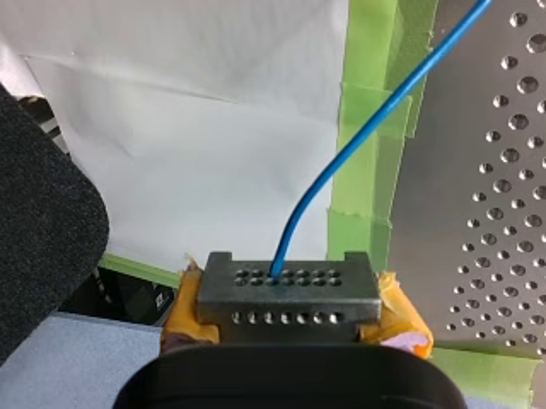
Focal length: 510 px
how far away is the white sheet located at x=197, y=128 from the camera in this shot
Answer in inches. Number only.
14.1
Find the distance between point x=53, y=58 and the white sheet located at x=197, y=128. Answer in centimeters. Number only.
13.4
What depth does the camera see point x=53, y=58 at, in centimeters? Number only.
39.7
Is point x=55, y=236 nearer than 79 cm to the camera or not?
yes
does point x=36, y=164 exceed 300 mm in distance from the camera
yes
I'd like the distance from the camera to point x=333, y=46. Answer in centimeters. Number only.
27.3
